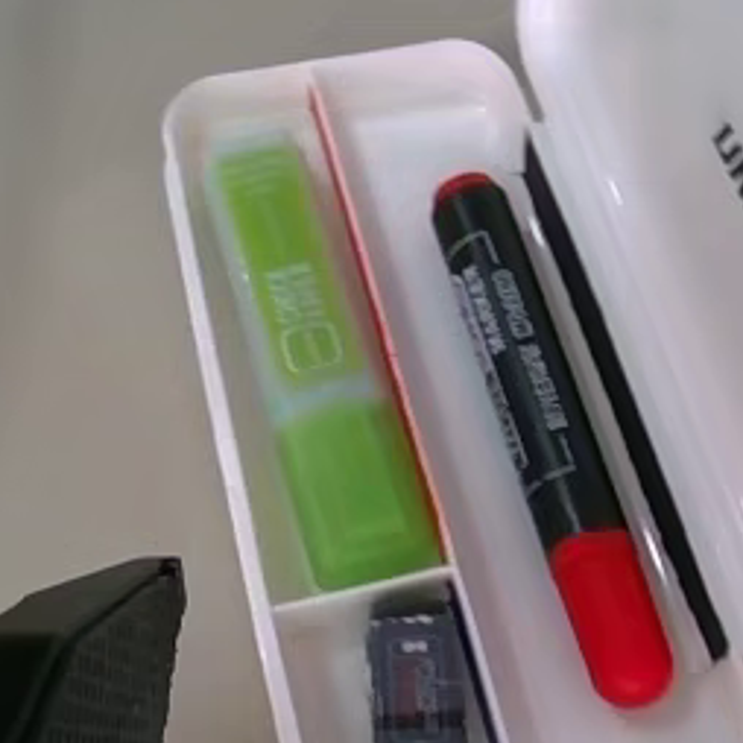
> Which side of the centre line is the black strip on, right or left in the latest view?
right
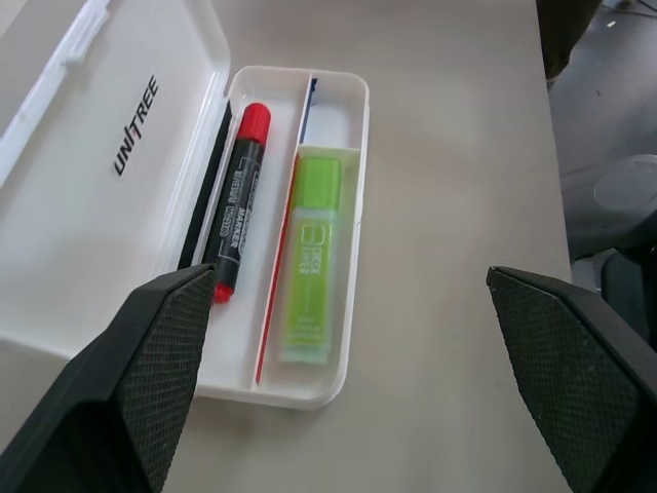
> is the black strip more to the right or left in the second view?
left
